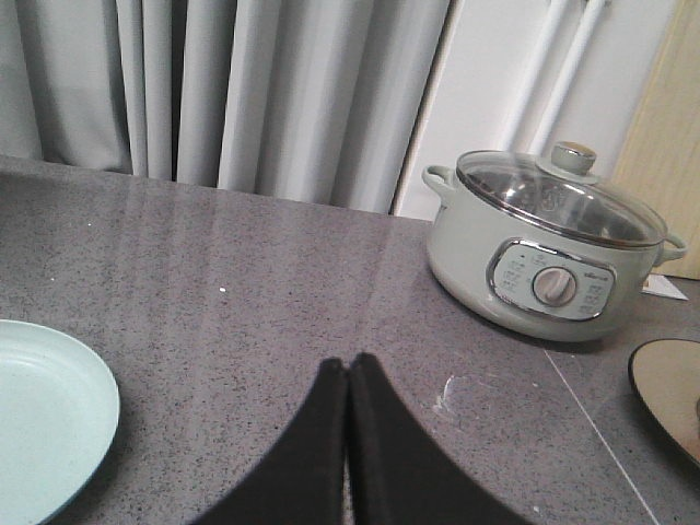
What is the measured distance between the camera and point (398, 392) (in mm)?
483

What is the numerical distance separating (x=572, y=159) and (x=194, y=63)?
47.7 cm

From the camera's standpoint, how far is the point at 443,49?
2.325 feet

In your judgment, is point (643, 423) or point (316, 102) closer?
point (643, 423)

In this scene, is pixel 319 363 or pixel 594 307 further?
pixel 594 307

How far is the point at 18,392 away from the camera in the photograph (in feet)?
1.259

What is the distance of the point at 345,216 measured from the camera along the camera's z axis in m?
0.780

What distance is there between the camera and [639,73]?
742mm

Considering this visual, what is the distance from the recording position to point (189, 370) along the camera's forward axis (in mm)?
447

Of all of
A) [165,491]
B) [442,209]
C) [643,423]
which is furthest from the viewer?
[442,209]

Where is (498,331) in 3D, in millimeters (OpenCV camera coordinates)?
(162, 92, 606)

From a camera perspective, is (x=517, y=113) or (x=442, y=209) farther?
(x=517, y=113)

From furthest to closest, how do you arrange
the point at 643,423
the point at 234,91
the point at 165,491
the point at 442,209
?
1. the point at 234,91
2. the point at 442,209
3. the point at 643,423
4. the point at 165,491

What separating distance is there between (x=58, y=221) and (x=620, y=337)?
2.194ft

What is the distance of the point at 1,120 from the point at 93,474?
554 millimetres

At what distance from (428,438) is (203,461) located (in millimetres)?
337

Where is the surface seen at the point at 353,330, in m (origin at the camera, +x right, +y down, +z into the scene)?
(-0.001, 0.082, 0.545)

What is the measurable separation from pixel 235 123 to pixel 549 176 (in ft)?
1.345

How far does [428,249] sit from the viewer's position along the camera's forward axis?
2.180 feet

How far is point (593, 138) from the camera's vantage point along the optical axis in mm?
781

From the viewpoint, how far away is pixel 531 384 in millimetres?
537

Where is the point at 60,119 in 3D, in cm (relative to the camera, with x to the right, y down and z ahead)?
(-39.5, -17.6, 72.7)

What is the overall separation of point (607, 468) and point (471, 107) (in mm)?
481
